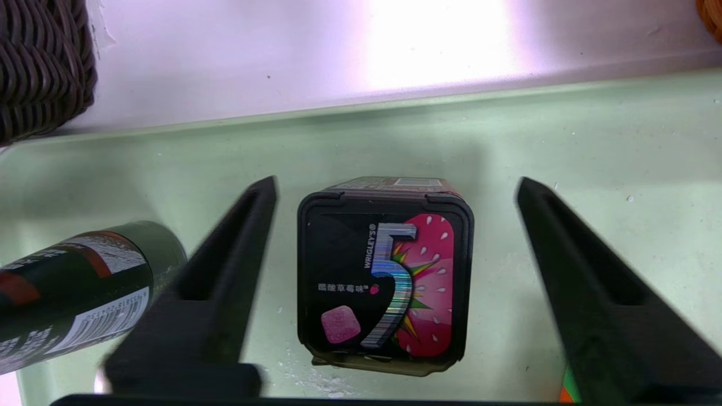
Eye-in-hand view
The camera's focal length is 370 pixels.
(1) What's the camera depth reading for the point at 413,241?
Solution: That's 8.4 centimetres.
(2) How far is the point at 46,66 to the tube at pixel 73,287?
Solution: Just about 10.1 centimetres.
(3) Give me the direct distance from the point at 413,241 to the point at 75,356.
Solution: Roughly 22.8 centimetres in a straight line.
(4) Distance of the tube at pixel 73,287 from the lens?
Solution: Estimated at 12.1 centimetres.
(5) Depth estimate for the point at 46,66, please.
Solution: I'd estimate 15.5 centimetres.
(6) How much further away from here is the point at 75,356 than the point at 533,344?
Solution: Depth difference is 4.4 centimetres.
